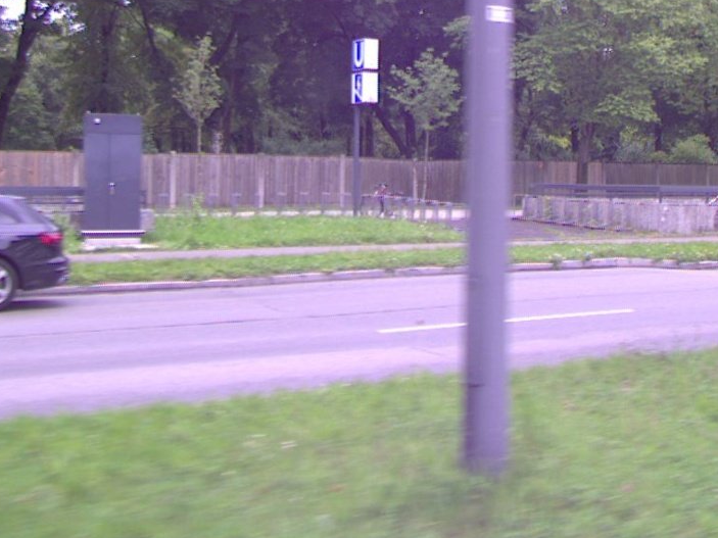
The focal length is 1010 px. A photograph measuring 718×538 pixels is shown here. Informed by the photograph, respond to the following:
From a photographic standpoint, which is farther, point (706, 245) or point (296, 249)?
point (706, 245)

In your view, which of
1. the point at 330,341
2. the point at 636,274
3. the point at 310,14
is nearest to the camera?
the point at 330,341

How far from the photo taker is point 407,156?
37.8m

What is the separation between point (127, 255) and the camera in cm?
1596

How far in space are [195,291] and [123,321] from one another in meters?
3.34

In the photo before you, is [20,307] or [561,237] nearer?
[20,307]

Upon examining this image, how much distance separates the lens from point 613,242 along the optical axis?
63.6 ft

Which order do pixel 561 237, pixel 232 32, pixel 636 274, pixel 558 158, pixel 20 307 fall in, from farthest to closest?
pixel 558 158
pixel 232 32
pixel 561 237
pixel 636 274
pixel 20 307

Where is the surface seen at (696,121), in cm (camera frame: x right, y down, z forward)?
(1895, -788, 5458)

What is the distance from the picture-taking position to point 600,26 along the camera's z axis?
120 ft

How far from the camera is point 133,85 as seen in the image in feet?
177

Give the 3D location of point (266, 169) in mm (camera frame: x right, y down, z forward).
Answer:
(-3189, -3331, 35233)

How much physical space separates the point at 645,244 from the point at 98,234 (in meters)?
10.5

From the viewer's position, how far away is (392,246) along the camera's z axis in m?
17.8

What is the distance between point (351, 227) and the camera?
20.3 meters

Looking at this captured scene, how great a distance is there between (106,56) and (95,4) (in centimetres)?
264

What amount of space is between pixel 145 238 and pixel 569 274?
794 cm

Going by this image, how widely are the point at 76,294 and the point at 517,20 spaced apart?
30.0m

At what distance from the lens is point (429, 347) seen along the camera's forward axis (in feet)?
28.4

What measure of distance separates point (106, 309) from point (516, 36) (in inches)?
1007

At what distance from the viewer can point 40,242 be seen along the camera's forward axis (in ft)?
41.4

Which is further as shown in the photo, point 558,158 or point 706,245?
point 558,158

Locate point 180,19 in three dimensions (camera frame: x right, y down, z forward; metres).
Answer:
(-7.68, -10.42, 43.59)
